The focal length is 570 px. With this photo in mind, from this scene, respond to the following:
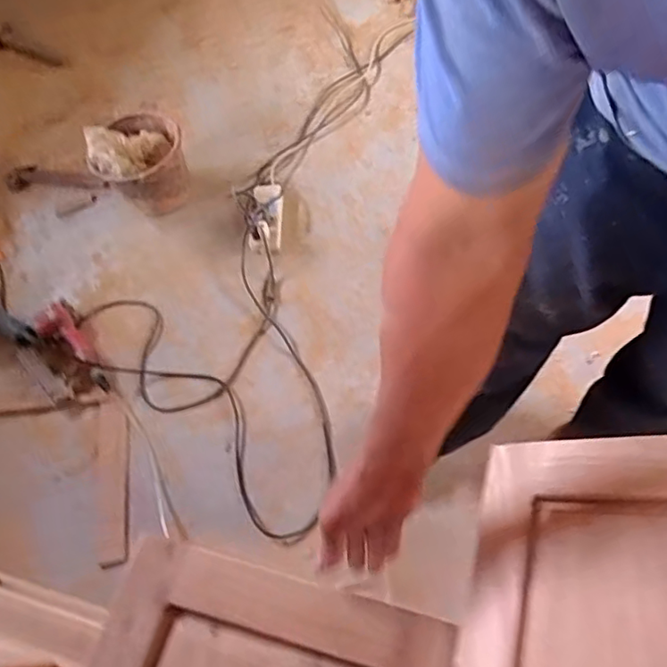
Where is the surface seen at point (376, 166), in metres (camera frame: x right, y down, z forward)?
(0.124, -0.470, 1.616)

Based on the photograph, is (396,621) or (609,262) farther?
(609,262)

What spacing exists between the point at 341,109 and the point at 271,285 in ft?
1.906

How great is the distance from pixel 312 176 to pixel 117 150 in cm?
48.6

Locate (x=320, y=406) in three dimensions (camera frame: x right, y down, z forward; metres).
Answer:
(-0.026, 0.164, 1.282)

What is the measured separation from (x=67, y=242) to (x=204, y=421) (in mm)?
661

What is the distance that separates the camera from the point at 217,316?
1408 mm

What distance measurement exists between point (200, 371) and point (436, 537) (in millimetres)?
656

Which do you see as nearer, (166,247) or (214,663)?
(214,663)

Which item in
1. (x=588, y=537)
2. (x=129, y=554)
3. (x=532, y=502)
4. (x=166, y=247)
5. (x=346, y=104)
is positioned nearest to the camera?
(x=588, y=537)

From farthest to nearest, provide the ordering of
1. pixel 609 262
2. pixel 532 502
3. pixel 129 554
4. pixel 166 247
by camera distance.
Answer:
pixel 166 247
pixel 129 554
pixel 609 262
pixel 532 502

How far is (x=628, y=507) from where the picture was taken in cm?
46.2

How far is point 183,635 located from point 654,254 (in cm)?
60.0

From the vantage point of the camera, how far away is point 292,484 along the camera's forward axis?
1.202 m

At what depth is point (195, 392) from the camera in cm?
133.6

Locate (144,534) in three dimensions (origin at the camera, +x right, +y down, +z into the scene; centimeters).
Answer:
(-38.7, 41.4, 119.6)

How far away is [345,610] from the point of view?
1.757 feet

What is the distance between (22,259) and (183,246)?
0.438 meters

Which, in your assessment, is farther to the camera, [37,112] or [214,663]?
[37,112]

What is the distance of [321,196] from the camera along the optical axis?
1.542 metres

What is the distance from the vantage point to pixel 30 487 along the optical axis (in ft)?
4.103

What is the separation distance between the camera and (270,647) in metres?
0.539

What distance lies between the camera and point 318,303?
4.623 feet
